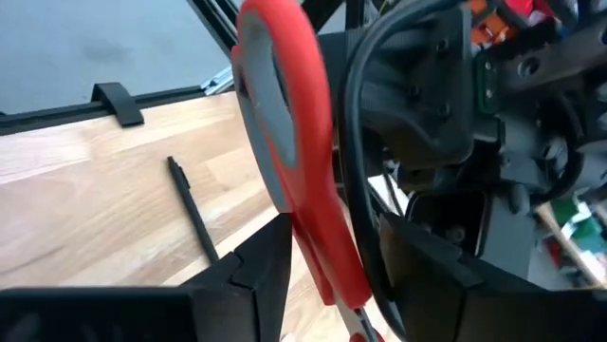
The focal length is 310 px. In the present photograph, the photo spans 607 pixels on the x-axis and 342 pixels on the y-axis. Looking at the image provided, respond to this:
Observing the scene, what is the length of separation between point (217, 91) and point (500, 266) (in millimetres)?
417

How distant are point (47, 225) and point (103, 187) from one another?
0.177ft

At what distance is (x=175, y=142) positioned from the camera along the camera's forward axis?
36.7 cm

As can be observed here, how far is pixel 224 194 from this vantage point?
0.372 metres

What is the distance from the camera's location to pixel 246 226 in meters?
0.368

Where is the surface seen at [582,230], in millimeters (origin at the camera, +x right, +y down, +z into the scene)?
(1619, 333, 1771)

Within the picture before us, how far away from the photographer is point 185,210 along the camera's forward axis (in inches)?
13.03

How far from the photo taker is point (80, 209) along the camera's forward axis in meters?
0.270

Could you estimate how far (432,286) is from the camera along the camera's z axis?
7.0 cm

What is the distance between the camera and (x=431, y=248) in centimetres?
7.5

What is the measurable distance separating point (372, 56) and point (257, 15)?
0.046 meters

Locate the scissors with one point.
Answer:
(285, 114)

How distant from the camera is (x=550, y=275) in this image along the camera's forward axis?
3.447 m

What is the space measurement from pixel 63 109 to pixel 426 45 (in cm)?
34.6

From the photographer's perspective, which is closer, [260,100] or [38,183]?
[260,100]

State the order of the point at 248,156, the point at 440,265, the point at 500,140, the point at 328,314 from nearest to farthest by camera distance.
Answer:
1. the point at 440,265
2. the point at 500,140
3. the point at 328,314
4. the point at 248,156

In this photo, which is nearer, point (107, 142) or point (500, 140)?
point (500, 140)

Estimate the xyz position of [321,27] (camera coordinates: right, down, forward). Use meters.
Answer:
(0.025, -0.208, 0.437)
